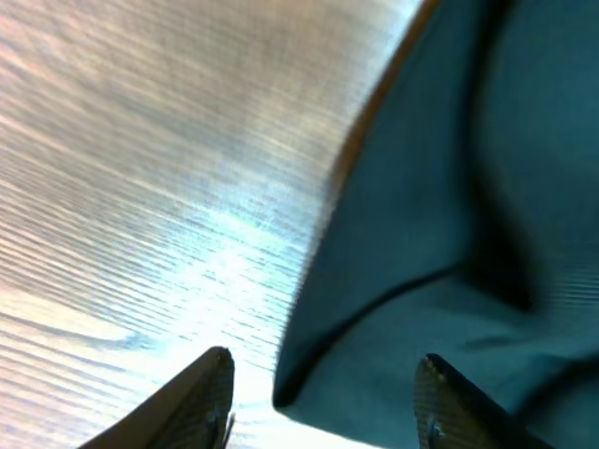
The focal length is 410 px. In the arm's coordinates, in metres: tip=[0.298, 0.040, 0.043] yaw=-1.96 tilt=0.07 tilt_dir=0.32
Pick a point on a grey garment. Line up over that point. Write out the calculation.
Grey garment: at (598, 141)
Spot straight below the gripper: (332, 264)
Offset right in the picture ≈ 0.082 m
Offset up in the picture ≈ 0.045 m
Picture right, in the arm's axes = (cos(yaw), sin(yaw)) = (cos(-1.96), sin(-1.96)) = (-0.379, -0.925)
Picture up, in the arm's axes = (-sin(yaw), cos(yaw)) = (0.925, -0.379)
Move = offset right × picture right + offset up × picture up = 0.082 × (-0.379, -0.925) + 0.045 × (0.925, -0.379) = (0.011, -0.093) m
Target = tip + move = (0.298, 0.040) + (0.011, -0.093) = (0.309, -0.053) m
Distance to move = √(0.011² + (-0.093)²) = 0.094 m
Lined up to begin with (within 0.02 m)? 0.094 ≥ 0.02, so no
